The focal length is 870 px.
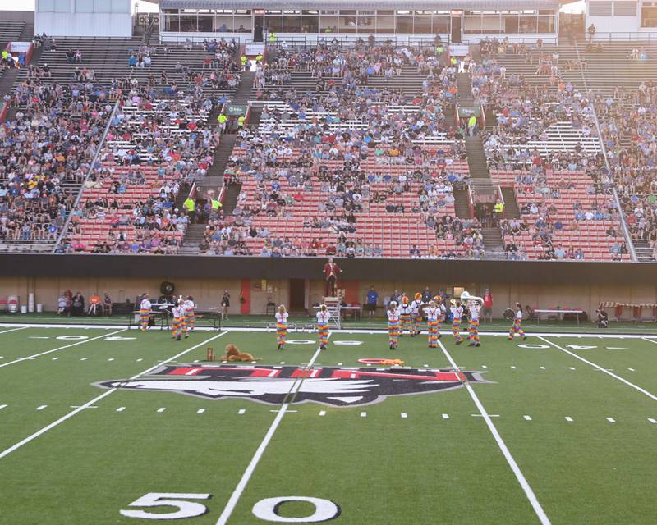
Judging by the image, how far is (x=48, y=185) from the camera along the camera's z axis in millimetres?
46312

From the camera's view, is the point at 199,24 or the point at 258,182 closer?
the point at 258,182

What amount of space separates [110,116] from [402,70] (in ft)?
62.4

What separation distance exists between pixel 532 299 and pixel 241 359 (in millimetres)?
20681

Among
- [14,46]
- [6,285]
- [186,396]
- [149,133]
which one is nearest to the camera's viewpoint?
[186,396]

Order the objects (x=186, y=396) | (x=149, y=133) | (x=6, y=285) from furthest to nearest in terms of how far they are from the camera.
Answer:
(x=149, y=133) > (x=6, y=285) > (x=186, y=396)

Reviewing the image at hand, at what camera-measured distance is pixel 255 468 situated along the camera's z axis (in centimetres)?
1291

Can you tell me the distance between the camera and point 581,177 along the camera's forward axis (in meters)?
46.4

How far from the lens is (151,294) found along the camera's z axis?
42.0 m

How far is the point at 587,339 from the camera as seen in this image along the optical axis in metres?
32.4

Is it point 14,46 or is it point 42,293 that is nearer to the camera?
point 42,293

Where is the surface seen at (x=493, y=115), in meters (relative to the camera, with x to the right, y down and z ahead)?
(9.92, -8.88, 52.69)

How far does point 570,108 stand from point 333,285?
22.2 m

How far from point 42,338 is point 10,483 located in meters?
18.9

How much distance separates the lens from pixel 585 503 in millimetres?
11406

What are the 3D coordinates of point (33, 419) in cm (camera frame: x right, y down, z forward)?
(-541, 288, 1603)

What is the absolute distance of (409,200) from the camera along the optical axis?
4500 centimetres

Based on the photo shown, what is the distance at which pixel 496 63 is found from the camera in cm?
5734

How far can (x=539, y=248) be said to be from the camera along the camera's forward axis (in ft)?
136

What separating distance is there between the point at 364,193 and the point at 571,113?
15350mm

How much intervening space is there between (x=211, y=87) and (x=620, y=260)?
1112 inches

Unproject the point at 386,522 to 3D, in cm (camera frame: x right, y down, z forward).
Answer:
(70, 314, 1057)

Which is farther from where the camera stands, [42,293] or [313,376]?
[42,293]
